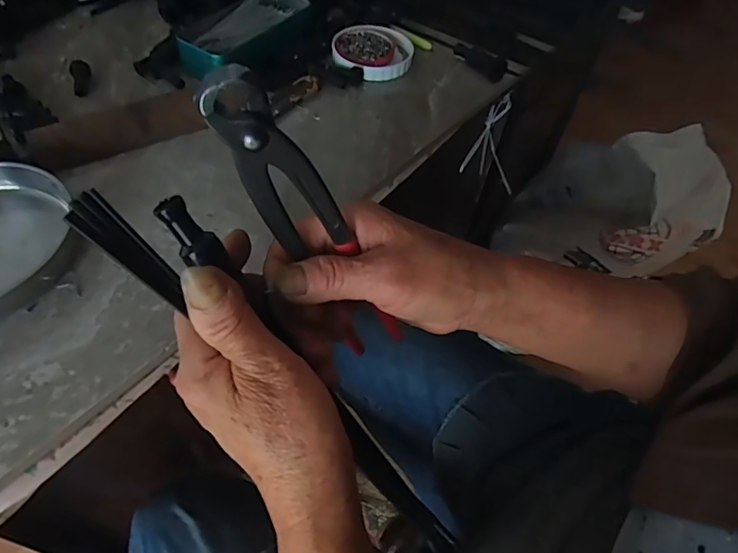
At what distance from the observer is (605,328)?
11.38 inches

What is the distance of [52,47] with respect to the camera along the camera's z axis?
1.811 feet

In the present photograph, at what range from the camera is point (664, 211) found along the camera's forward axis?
0.818 m

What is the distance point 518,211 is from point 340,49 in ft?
2.288

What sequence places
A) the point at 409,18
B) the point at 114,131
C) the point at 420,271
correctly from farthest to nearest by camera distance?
the point at 409,18 → the point at 114,131 → the point at 420,271

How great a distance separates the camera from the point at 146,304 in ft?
1.146

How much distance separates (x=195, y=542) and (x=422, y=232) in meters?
0.365

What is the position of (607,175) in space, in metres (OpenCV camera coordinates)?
(0.478, -0.203, 0.998)

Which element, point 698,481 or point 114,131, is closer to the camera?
point 698,481

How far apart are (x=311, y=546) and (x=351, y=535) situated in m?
0.018

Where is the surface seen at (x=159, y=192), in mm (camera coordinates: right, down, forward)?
(-170, -68, 406)

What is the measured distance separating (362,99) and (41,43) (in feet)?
1.199

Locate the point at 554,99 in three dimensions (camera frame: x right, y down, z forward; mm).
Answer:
(319, -303, 854)

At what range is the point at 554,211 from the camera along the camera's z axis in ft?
3.441

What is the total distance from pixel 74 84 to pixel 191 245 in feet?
1.308

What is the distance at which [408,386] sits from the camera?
1.767 feet

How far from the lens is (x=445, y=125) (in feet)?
1.654

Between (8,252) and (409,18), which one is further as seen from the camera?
(409,18)

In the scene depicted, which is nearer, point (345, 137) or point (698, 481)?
point (698, 481)

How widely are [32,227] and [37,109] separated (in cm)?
14.9

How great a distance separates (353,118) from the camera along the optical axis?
50.2 cm

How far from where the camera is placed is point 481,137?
0.839 meters

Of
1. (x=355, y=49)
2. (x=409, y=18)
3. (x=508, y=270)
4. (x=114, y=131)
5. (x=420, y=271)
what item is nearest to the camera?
(x=420, y=271)
